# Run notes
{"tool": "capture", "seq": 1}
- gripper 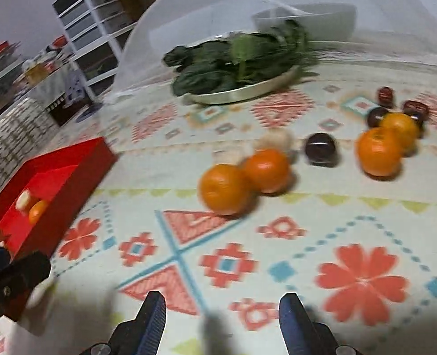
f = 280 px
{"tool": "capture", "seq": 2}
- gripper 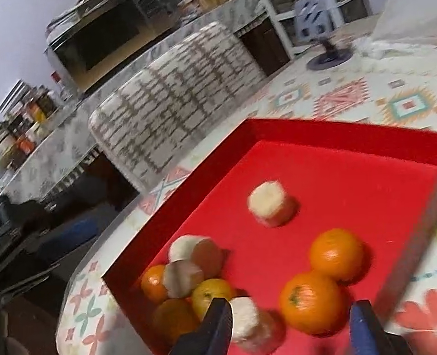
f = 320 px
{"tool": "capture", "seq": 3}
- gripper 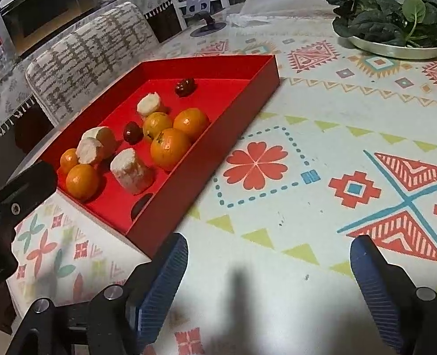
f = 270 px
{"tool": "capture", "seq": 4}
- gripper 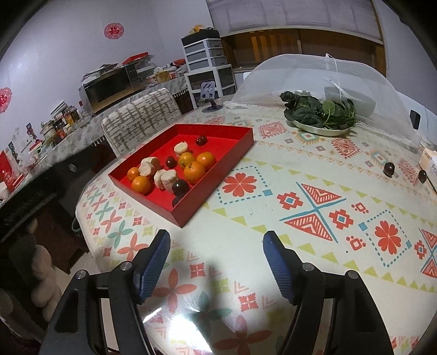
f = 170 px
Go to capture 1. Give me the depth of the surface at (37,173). 0.425 meters
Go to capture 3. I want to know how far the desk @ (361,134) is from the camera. 0.204 meters
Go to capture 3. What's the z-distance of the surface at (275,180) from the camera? 0.202 meters
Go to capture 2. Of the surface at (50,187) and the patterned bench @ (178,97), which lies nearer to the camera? The patterned bench @ (178,97)
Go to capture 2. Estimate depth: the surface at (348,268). 0.165 meters
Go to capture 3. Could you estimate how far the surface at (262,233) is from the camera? 0.177 meters
